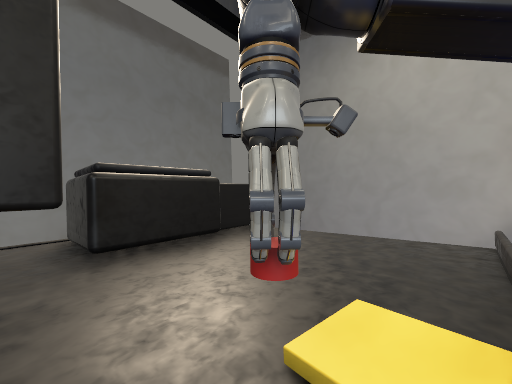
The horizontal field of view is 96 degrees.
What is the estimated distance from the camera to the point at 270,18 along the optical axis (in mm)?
197

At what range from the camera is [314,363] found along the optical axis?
24.4 centimetres

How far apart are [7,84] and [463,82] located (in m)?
4.151

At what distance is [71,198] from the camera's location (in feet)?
3.271

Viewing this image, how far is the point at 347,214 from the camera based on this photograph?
3933mm

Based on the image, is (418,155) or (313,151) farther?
(313,151)

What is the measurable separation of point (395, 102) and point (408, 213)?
1.648 metres

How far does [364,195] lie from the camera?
3.744 meters

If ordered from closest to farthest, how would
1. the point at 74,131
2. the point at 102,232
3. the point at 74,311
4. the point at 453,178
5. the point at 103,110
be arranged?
1. the point at 74,311
2. the point at 102,232
3. the point at 453,178
4. the point at 74,131
5. the point at 103,110

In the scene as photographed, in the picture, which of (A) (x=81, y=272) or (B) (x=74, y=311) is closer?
(B) (x=74, y=311)

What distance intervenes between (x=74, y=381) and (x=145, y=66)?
214.85 inches

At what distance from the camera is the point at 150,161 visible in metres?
4.593

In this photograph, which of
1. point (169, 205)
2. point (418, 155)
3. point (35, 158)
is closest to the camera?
point (35, 158)

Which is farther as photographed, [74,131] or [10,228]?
[74,131]

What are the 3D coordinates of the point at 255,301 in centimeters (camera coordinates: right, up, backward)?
(-0.1, -20.7, -43.6)

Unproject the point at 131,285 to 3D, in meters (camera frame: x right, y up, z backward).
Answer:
(-0.287, -0.216, -0.533)

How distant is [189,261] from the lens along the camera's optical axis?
71.4 cm

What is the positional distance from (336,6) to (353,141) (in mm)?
4019

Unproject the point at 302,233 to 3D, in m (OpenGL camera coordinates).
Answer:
(0.230, -0.205, -1.142)

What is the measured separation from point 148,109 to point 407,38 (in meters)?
5.149

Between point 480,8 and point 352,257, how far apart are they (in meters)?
0.637

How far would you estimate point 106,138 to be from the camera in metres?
4.039

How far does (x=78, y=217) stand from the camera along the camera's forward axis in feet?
2.987
